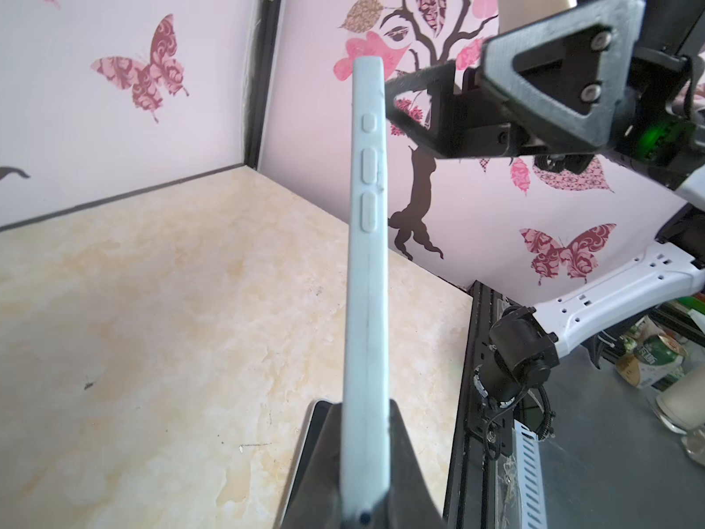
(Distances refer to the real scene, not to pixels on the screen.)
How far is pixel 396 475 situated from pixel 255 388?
367 mm

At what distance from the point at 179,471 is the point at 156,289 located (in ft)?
0.815

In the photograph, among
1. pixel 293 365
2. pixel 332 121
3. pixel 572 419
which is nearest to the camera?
pixel 293 365

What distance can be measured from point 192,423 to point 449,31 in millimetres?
758

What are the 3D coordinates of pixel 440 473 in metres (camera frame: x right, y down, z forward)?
(0.114, 0.250, 0.388)

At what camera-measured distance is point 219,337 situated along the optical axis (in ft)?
1.408

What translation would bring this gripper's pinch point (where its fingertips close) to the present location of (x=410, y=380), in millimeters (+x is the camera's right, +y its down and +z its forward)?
(92, 125, 382)

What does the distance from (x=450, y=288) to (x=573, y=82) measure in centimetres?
60.3

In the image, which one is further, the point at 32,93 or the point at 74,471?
the point at 32,93

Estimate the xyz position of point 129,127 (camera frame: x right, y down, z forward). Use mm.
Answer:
(-438, -253, 580)

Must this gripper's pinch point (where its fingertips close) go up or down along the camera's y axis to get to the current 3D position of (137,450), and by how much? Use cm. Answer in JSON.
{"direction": "down", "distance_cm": 12.7}

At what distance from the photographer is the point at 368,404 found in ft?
0.212

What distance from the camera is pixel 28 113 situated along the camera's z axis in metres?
0.449

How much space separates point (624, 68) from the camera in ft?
0.437

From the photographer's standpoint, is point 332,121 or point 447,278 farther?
point 447,278

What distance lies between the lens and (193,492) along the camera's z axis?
0.983ft

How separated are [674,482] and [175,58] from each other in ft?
3.822

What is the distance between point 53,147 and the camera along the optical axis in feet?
1.610

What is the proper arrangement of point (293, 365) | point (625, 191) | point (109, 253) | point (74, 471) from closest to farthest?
point (74, 471)
point (293, 365)
point (109, 253)
point (625, 191)

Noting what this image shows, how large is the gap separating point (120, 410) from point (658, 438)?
0.873 m

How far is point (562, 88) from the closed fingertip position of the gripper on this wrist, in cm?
17.7

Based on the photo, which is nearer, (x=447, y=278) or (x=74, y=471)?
(x=74, y=471)

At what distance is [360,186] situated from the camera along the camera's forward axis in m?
0.082

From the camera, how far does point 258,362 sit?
1.381ft

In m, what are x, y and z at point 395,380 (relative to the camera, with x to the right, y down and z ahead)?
(0.069, 0.169, 0.470)

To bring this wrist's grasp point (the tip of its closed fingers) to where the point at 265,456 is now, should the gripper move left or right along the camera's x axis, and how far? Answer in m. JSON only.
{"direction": "left", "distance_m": 0.098}

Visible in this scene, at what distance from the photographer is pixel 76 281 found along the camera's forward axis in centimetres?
42.3
